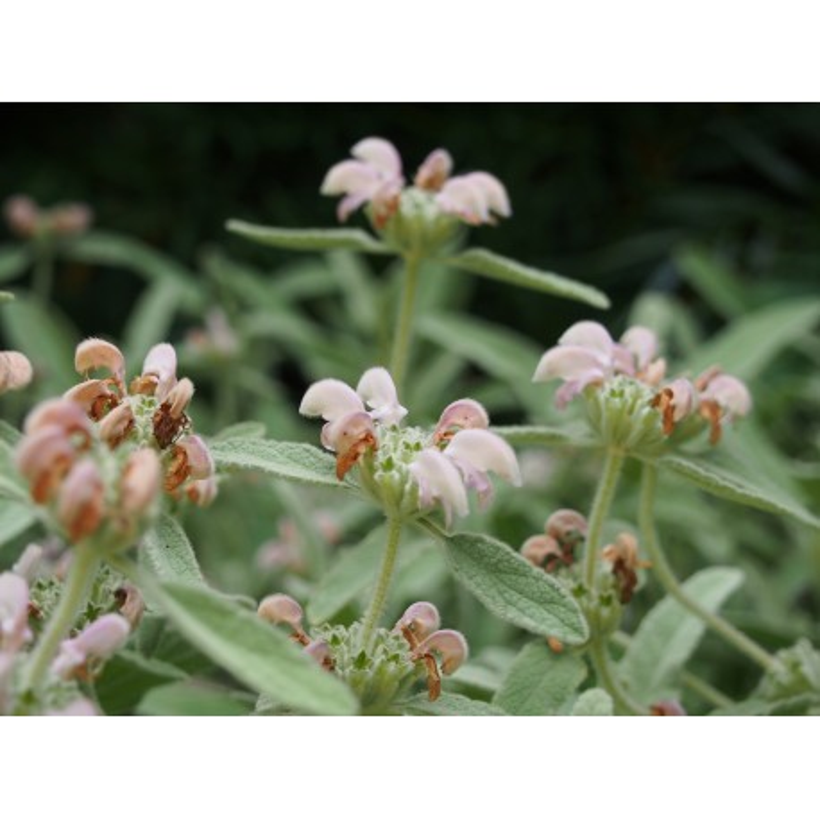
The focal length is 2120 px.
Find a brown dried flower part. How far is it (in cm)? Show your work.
Position in the image: (625, 564)
Edge pixels: (622, 532), (629, 600)
Apparent size = sqrt((629 - 622)^2 + (600 - 532)^2) = 68 px
Physical size: about 1.9 cm
Distance = focal length * physical size / apparent size = 2120 * 1.9 / 68 = 59.2 cm
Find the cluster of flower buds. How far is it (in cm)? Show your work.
Position in the image: (409, 450)
Edge pixels: (301, 403), (518, 484)
Apparent size = sqrt((518 - 301)^2 + (484 - 403)^2) = 232 px
Physical size: about 5.6 cm
Distance = focal length * physical size / apparent size = 2120 * 5.6 / 232 = 51.2 cm
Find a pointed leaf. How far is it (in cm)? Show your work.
Position in the image: (253, 650)
Edge pixels: (153, 586), (351, 713)
Apparent size = sqrt((351 - 153)^2 + (713 - 586)^2) = 235 px
Physical size: about 4.7 cm
Distance = focal length * physical size / apparent size = 2120 * 4.7 / 235 = 42.4 cm
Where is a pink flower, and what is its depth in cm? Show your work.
Position in the image: (597, 358)
Edge pixels: (536, 371), (656, 346)
Apparent size = sqrt((656 - 536)^2 + (371 - 346)^2) = 123 px
Physical size: about 3.4 cm
Distance = focal length * physical size / apparent size = 2120 * 3.4 / 123 = 58.6 cm
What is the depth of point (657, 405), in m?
0.57
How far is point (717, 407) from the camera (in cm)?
59.8
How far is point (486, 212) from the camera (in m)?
0.65
